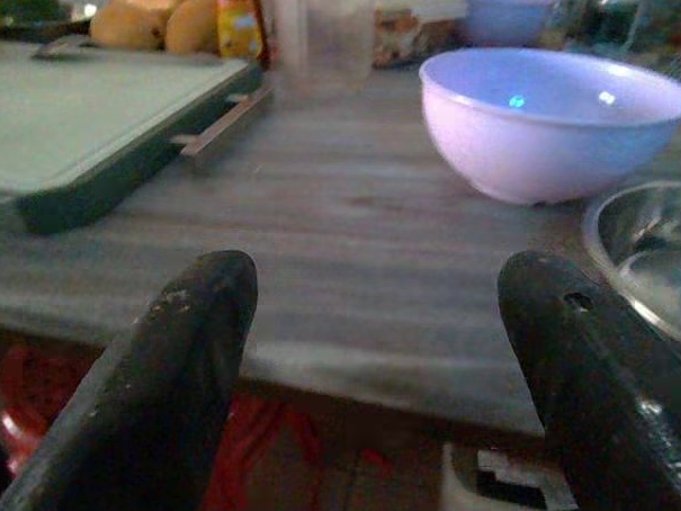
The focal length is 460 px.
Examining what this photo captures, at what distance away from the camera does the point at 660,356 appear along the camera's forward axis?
6.2 centimetres

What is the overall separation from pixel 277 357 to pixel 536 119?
149 millimetres

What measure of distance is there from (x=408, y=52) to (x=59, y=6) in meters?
0.423

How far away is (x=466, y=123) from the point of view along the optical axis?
0.226 meters

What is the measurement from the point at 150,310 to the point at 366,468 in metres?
0.865

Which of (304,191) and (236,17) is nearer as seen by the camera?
(304,191)

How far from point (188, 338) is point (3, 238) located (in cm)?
21.0

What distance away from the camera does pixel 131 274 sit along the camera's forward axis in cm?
20.3

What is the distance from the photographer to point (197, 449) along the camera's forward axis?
66 millimetres

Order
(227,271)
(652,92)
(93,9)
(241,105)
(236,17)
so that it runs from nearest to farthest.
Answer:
(227,271) → (652,92) → (241,105) → (236,17) → (93,9)

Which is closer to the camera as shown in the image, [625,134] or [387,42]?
[625,134]

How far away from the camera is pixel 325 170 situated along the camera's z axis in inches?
11.31

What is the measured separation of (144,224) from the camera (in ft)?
0.771

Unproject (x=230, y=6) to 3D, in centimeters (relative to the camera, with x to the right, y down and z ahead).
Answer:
(-10.8, -24.4, 44.5)

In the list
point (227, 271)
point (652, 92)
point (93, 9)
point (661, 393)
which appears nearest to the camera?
point (661, 393)

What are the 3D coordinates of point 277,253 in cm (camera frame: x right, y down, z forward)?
(-3.0, -0.1, 21.6)

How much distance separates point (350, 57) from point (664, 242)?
0.310 m

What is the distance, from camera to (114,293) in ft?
0.635

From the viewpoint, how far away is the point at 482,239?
22.5 cm

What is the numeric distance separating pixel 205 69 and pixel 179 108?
0.377 feet

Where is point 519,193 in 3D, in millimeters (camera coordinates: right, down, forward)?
(96, -34, 243)

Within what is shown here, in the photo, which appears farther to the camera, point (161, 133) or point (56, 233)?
point (161, 133)

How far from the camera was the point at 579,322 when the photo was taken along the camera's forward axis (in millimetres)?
69
